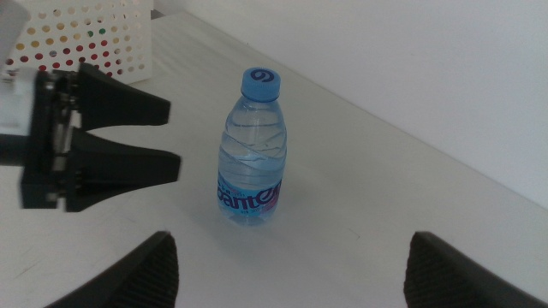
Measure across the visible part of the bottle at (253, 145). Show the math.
Real size ≈ 5.9 cm
Opposite edges: (221, 144), (286, 148)
Apparent size = √((286 - 221)² + (148 - 144)²) = 65 px
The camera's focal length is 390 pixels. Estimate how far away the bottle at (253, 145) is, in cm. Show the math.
Distance = focal length × real size / apparent size = 390 × 5.9 / 65 = 35.4 cm
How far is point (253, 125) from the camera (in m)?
0.327
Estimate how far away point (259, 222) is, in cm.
40.2
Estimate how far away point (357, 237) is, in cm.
41.0
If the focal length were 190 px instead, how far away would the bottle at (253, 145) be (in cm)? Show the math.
Distance = focal length × real size / apparent size = 190 × 5.9 / 65 = 17.2 cm
